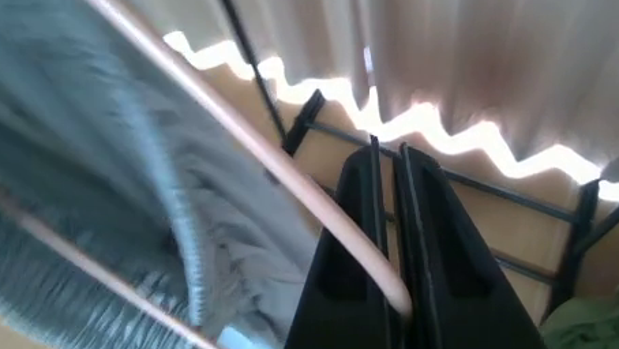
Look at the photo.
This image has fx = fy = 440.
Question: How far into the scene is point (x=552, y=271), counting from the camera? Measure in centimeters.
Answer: 89.6 centimeters.

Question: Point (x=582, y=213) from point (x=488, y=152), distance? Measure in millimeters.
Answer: 249 millimeters.

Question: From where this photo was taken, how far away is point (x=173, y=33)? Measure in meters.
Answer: 1.188 meters.

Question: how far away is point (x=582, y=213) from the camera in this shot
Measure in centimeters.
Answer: 92.4 centimeters.

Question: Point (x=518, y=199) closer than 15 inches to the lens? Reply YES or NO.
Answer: NO.

